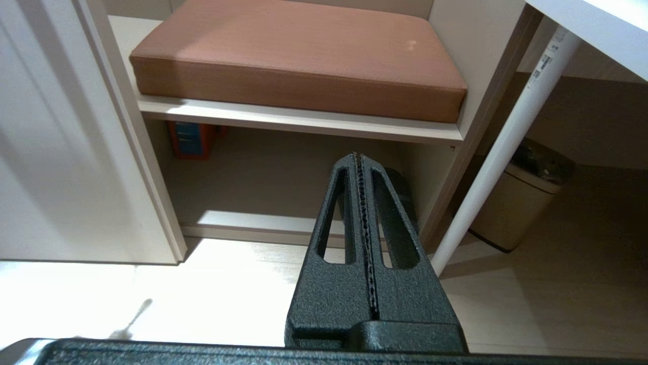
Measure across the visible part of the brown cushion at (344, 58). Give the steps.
Physical span ≈ 64.9 cm
Endpoints: (143, 40), (456, 69)
Span in the image = sqrt((456 - 143)^2 + (69 - 40)^2) = 314 px
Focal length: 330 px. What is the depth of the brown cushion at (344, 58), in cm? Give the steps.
Distance = focal length * physical span / span in the image = 330 * 64.9 / 314 = 68.2 cm
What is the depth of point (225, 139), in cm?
115.6
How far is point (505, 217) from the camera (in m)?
0.908
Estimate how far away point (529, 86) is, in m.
0.514
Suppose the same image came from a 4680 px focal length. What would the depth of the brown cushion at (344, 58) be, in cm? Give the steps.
Distance = focal length * physical span / span in the image = 4680 * 64.9 / 314 = 967.3 cm
